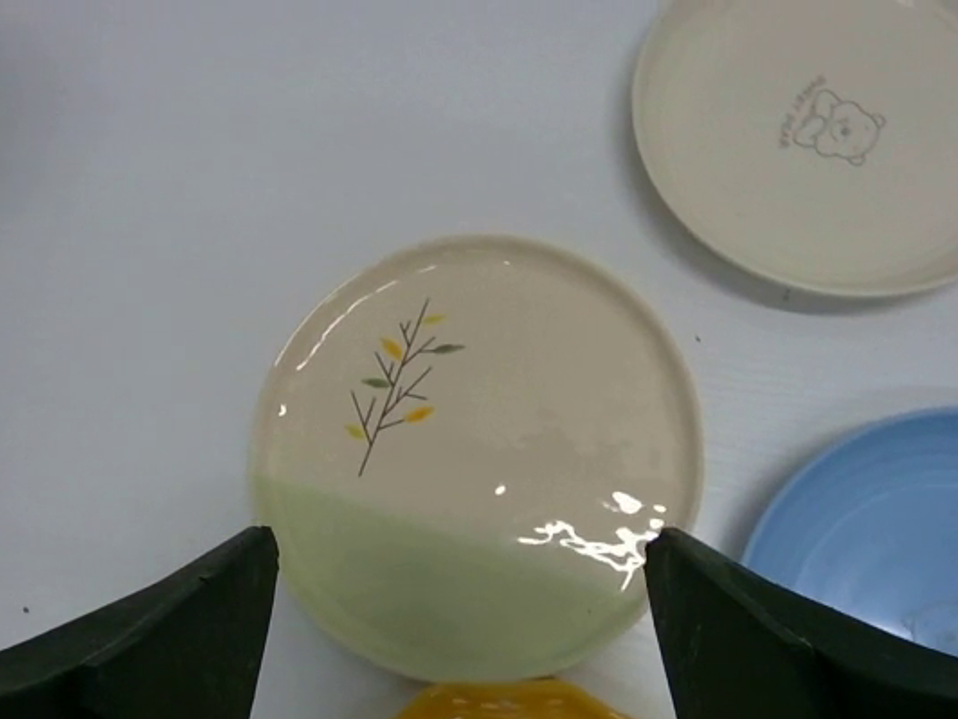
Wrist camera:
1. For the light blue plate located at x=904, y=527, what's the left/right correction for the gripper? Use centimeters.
Right by 19 centimetres.
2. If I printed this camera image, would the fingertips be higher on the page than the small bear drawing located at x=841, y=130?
No.
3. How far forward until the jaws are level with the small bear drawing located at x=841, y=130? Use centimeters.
~26 centimetres.
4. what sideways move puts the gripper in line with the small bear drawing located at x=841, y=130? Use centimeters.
Right by 19 centimetres.
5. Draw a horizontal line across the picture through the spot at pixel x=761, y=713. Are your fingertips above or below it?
Above.
